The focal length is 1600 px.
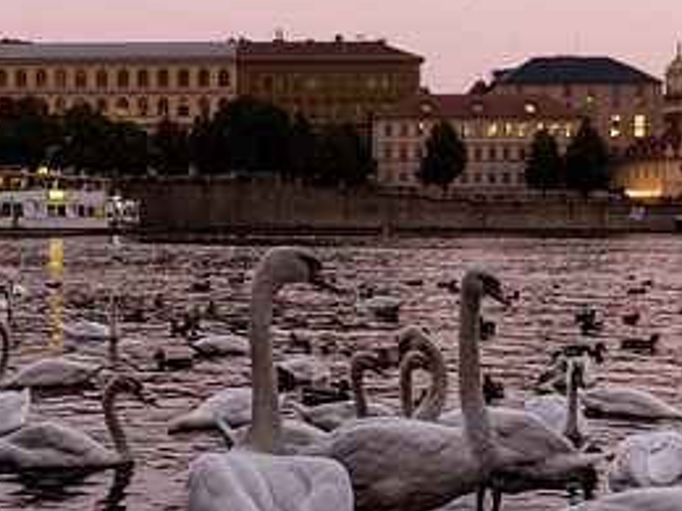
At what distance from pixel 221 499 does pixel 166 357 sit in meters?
15.6

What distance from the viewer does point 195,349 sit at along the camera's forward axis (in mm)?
22639

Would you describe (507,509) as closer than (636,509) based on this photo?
No

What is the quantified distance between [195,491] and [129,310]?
2618cm

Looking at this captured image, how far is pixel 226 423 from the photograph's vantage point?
14.2 metres

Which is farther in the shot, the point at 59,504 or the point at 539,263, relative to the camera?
the point at 539,263

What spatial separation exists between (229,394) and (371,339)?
12696 mm

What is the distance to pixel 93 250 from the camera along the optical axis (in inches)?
2973

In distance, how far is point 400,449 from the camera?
8.47 m

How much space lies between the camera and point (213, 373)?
20615 millimetres

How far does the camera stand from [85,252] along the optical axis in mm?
71632

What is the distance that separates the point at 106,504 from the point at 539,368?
1280cm

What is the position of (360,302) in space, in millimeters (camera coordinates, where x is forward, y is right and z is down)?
(33718, 394, 987)

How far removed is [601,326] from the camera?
101 feet

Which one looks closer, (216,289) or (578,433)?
(578,433)

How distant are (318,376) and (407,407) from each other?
268 inches

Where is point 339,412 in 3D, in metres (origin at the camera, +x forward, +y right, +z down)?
(13.72, -0.02, 1.34)

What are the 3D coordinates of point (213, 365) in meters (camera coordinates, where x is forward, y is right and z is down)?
(21.61, -1.72, 1.49)

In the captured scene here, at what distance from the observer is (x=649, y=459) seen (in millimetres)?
11148

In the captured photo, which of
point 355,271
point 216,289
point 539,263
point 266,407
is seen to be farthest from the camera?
point 539,263

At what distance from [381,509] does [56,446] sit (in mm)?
4257

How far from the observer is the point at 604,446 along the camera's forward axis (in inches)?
567

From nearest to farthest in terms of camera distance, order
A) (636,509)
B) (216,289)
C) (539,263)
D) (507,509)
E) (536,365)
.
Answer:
(636,509) < (507,509) < (536,365) < (216,289) < (539,263)
